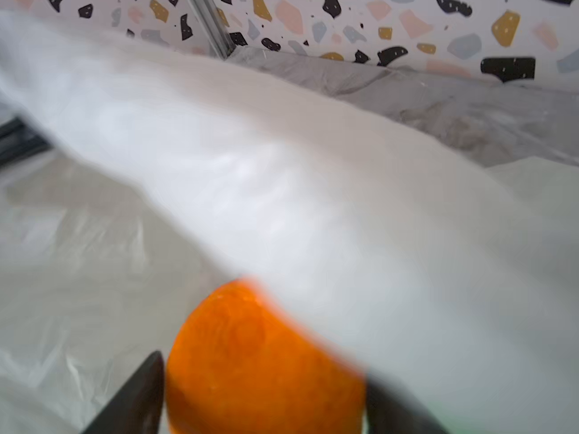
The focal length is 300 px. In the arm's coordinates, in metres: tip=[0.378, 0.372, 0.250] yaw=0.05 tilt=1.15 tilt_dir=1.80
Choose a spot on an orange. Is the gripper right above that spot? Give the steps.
Orange: pixel (258, 403)
Where the gripper would land: (266, 367)
Offset right in the picture ≈ 0.007 m (measured parallel to the ground, though from here the point appears left of the landing spot)
Offset up in the picture ≈ -0.011 m
Picture right, in the arm's axes = (cos(yaw), sin(yaw)) = (cos(0.05), sin(0.05)) = (0.999, 0.050)
Picture up, in the arm's axes = (-sin(yaw), cos(yaw)) = (-0.050, 0.999)
Move = offset right × picture right + offset up × picture up = 0.007 × (0.999, 0.050) + (-0.011) × (-0.050, 0.999) = (0.008, -0.011) m
Goal = tip + move = (0.378, 0.372) + (0.008, -0.011) = (0.386, 0.361) m
Distance to move = √(0.008² + (-0.011)²) = 0.014 m
Lined up (within 0.02 m)? 0.014 < 0.02, so yes
